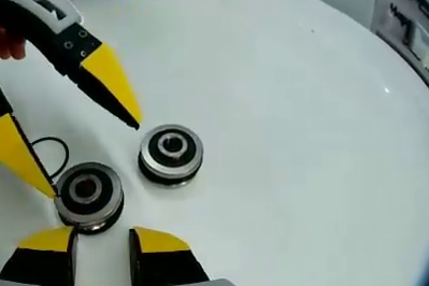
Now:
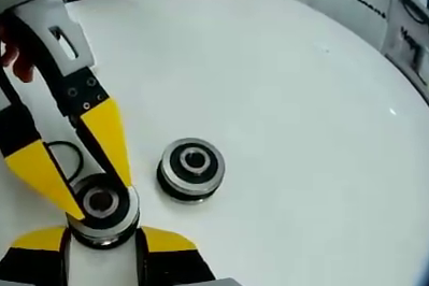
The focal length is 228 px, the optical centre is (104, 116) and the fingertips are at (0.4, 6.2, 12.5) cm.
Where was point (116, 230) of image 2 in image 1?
[101, 215]
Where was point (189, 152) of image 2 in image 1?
[167, 137]
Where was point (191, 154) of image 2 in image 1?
[169, 139]
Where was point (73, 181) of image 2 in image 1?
[60, 172]
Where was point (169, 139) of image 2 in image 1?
[148, 127]
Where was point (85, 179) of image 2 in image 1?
[70, 169]
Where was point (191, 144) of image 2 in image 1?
[169, 130]
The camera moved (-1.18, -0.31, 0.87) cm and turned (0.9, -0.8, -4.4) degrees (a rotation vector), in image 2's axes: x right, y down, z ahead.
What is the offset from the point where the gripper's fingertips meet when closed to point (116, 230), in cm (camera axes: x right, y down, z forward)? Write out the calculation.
Same point in image 1: (101, 215)
Lens distortion: too large to triangulate
Depth ≈ 10.8 cm
Right of the camera ≈ 0.7 cm
Down from the camera ≈ 6.0 cm
From the fingertips = (right, down, depth) − fingertips = (0.7, 6.0, 10.8) − (0.4, 6.2, 12.5) = (0.3, -0.2, -1.7) cm
Between the fingers? yes
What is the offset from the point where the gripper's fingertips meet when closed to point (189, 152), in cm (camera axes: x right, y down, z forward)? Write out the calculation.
Same point in image 1: (167, 137)
Lens distortion: too large to triangulate
Depth ≈ 13.6 cm
Right of the camera ≈ 5.4 cm
Down from the camera ≈ 2.3 cm
From the fingertips = (right, down, depth) − fingertips = (5.4, 2.3, 13.6) − (0.4, 6.2, 12.5) = (5.0, -3.9, 1.1) cm
Between the fingers? no
